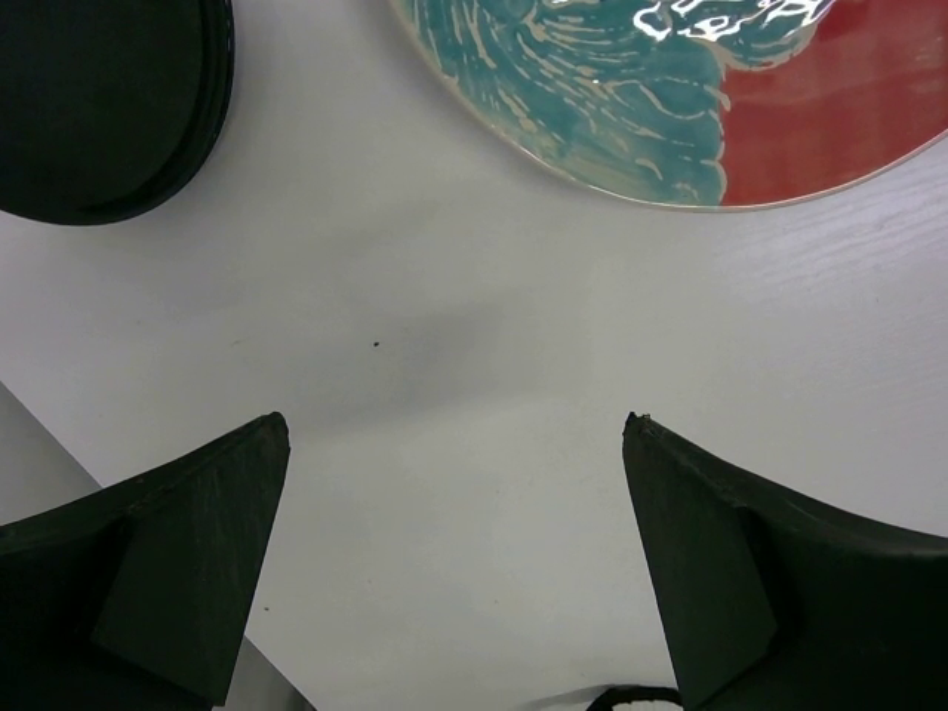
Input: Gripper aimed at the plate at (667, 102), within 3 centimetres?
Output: no
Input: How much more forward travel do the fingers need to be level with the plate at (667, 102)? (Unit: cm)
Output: approximately 9.7 centimetres
